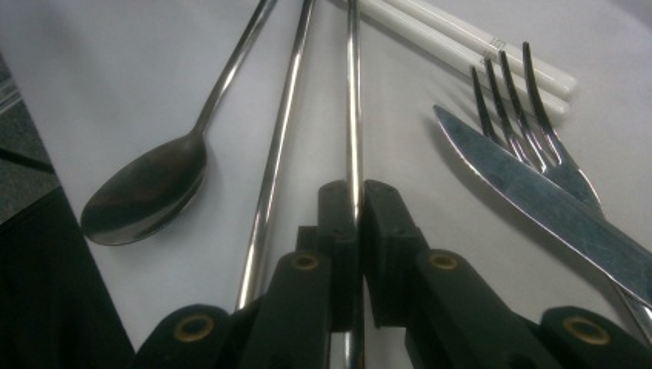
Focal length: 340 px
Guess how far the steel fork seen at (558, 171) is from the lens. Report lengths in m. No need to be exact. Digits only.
0.11

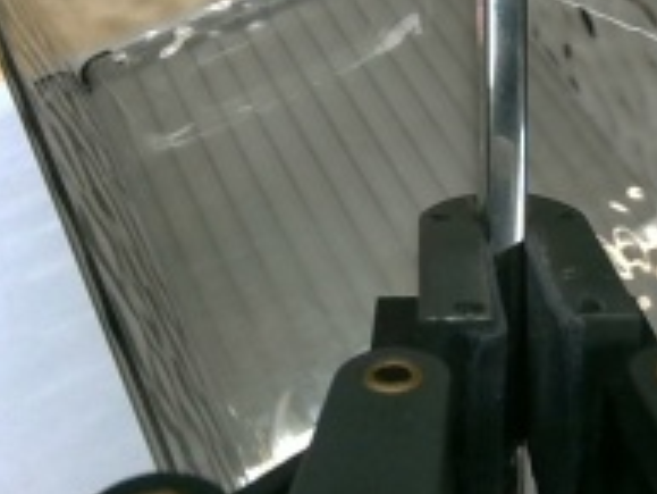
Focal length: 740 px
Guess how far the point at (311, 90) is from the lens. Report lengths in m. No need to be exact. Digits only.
0.26

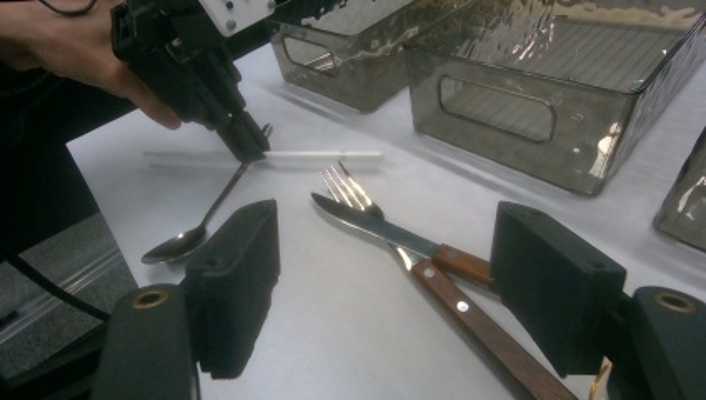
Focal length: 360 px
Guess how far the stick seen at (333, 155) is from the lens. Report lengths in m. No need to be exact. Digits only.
0.31

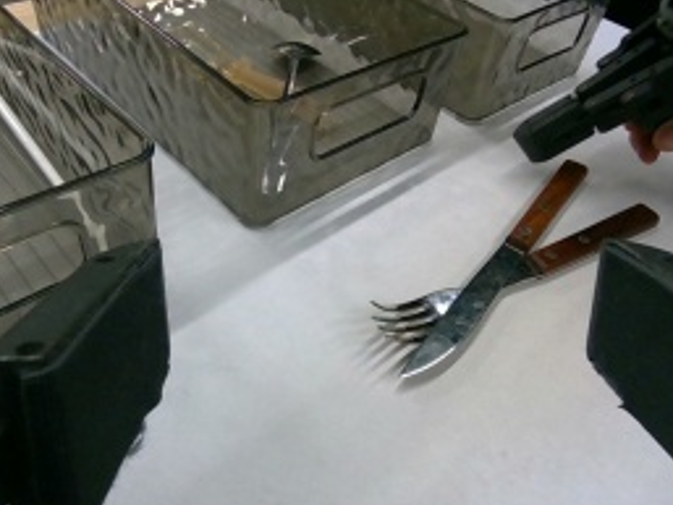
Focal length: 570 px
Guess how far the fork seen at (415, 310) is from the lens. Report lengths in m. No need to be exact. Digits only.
0.27

